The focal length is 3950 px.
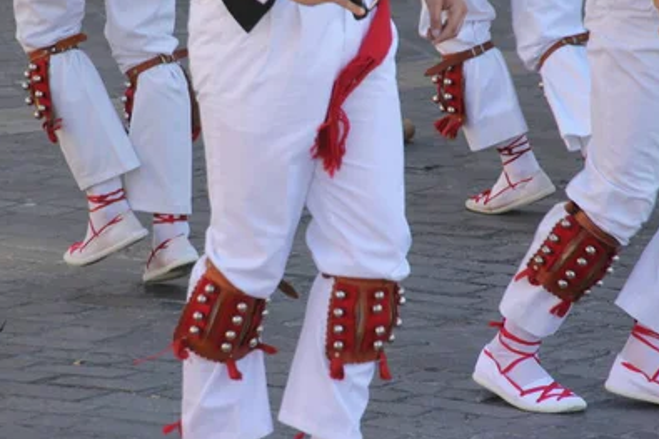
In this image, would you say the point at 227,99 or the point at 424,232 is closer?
the point at 227,99

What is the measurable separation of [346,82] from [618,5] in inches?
63.6

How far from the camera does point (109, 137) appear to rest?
12711 millimetres

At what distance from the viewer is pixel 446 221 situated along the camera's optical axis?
47.7ft

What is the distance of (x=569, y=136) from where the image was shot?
1406cm

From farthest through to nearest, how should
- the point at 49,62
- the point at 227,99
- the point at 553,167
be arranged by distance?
the point at 553,167 → the point at 49,62 → the point at 227,99

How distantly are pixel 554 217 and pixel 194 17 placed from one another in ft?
6.23

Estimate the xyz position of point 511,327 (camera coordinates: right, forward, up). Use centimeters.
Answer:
(48, 1042, -29)

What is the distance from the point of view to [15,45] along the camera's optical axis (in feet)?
66.7

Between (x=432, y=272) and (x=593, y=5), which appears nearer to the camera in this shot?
(x=593, y=5)

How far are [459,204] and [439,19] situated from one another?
6070 mm

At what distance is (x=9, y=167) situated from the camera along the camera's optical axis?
16.0 m

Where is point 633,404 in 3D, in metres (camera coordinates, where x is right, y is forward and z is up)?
(0.80, 10.47, -0.49)

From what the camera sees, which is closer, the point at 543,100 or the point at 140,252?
the point at 140,252

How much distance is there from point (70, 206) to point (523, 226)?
172cm

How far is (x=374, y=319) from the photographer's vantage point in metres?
8.47

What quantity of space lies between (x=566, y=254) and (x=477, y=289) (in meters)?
2.66

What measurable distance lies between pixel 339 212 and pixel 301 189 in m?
0.13

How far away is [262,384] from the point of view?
882 cm

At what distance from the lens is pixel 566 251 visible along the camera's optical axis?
10.1 m

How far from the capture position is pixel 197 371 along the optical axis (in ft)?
28.5

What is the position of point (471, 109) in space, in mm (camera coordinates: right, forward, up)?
(528, 14708, 410)

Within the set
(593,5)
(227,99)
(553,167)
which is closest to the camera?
(227,99)
